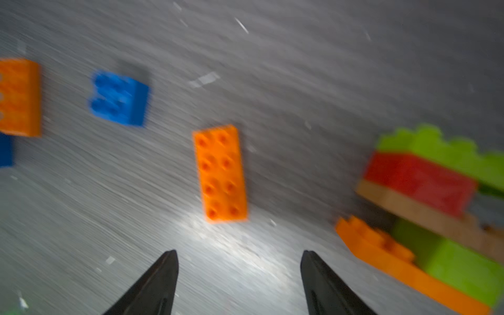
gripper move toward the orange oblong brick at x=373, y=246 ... 7 centimetres to the right / 1 centimetre up / 0 centimetres forward
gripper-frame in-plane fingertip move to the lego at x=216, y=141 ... 2 centimetres to the left and 4 centimetres up
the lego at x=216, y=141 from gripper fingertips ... 7 centimetres
